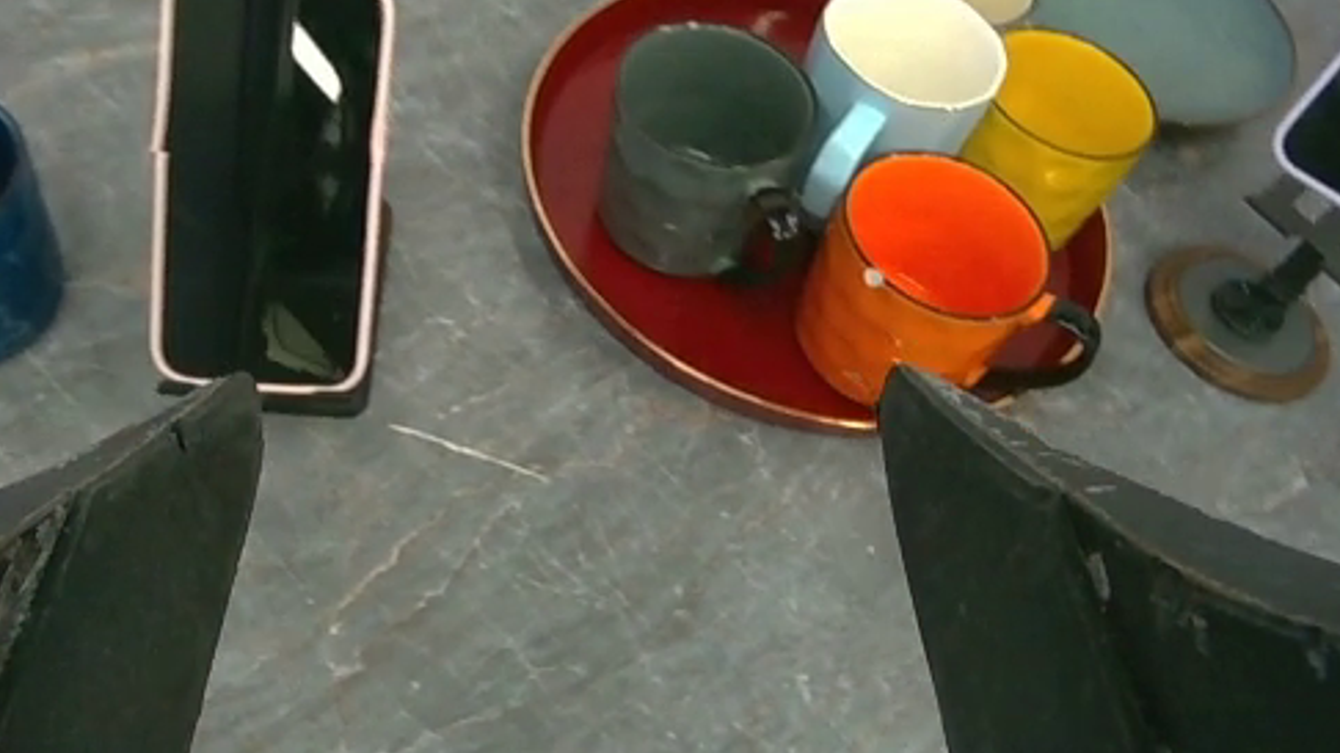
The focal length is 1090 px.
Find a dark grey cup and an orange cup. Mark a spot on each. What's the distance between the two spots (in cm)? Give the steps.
Dark grey cup: at (715, 111), depth ≈ 52.3 cm
Orange cup: at (930, 271), depth ≈ 48.2 cm
Difference across the image ≈ 11.9 cm
Depth difference = 52.3 − 48.2 = 4.1 cm
Straight-line distance = √(difference across the image² + depth difference²) = √(11.9² + 4.1²) = 12.6 cm
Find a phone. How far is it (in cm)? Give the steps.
Pixel: (274, 45)
Edge pixels: (154, 177), (383, 190)
Apparent size = √((383 − 154)² + (190 − 177)²) = 229 px
Physical size ≈ 7.7 cm
Distance from the camera = focal length × physical size ÷ apparent size = 1090 × 7.7 ÷ 229 = 36.7 cm
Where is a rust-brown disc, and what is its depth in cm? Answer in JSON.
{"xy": [1277, 368], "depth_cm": 52.7}
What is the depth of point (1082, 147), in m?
0.529
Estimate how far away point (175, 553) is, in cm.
11.8
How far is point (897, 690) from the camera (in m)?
0.416
